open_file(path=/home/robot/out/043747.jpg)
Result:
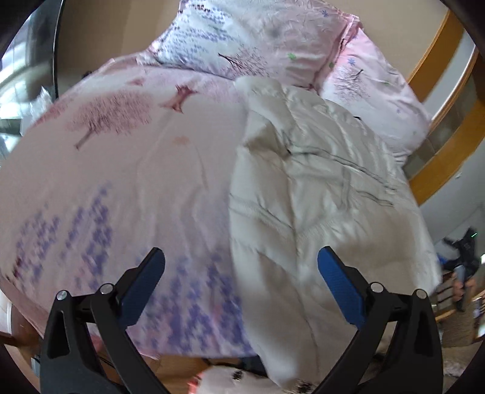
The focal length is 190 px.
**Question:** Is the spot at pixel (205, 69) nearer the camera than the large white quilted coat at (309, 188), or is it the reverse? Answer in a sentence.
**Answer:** The nearer one is the large white quilted coat at (309, 188).

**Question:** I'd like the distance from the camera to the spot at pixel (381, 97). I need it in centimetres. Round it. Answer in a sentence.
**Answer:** That's 40 centimetres.

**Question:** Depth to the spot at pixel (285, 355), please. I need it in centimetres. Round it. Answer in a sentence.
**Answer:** The camera is 9 centimetres from the spot at pixel (285, 355).

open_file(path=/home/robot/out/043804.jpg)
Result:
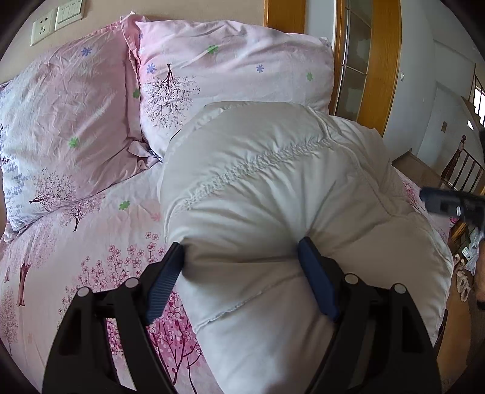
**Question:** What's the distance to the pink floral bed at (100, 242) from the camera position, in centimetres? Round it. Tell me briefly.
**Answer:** 22 centimetres.

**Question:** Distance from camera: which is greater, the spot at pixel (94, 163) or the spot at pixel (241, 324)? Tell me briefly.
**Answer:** The spot at pixel (94, 163).

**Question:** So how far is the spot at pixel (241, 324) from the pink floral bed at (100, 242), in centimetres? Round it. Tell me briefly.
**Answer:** Close to 26 centimetres.

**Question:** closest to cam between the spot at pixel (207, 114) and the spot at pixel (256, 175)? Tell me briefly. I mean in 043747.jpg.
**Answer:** Closer: the spot at pixel (256, 175)

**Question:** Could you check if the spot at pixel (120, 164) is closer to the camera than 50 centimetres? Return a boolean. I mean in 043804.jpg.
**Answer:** true

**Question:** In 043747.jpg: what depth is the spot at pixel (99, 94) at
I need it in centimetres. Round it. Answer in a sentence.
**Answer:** The camera is 20 centimetres from the spot at pixel (99, 94).

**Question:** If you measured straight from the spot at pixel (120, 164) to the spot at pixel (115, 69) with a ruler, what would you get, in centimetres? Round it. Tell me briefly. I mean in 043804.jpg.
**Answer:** Close to 22 centimetres.

